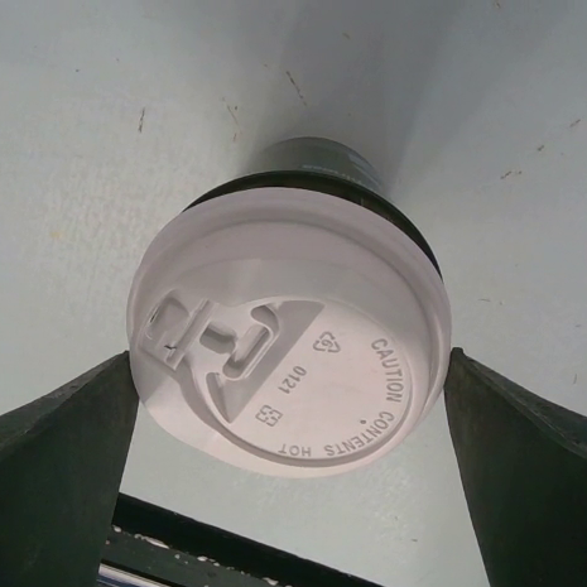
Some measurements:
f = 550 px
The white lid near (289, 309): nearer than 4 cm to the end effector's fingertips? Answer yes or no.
Yes.
